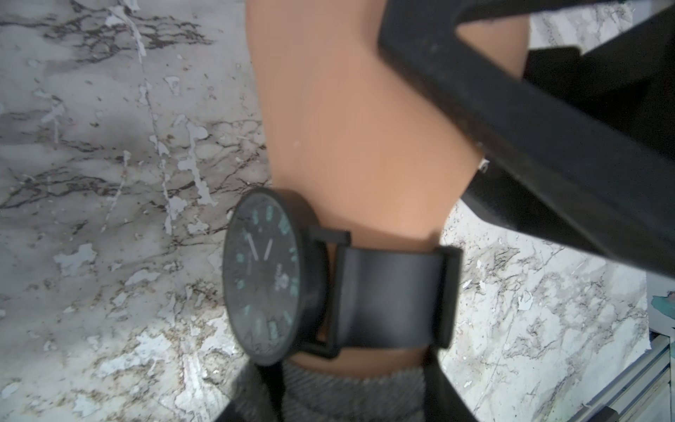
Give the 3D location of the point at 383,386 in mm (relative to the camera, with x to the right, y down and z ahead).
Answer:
(10, 37, 55)

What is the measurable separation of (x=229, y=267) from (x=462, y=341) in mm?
225

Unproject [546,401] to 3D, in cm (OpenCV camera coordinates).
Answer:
(23.7, 20.0, 27.0)

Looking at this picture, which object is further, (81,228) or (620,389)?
(620,389)

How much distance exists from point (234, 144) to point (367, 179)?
113 millimetres

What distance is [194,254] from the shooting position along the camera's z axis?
0.13 metres

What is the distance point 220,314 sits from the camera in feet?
0.46

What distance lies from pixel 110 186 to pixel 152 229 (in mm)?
27

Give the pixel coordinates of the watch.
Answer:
(277, 277)

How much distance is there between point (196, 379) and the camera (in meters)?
0.14

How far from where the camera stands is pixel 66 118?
0.372ft

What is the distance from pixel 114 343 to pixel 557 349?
0.41 m

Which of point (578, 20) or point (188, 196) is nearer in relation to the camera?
point (188, 196)

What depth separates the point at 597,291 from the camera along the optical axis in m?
0.31

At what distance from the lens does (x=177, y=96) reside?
13.0cm

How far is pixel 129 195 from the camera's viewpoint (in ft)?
0.40

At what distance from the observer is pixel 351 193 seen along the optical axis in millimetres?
60

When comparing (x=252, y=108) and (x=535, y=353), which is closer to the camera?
(x=252, y=108)
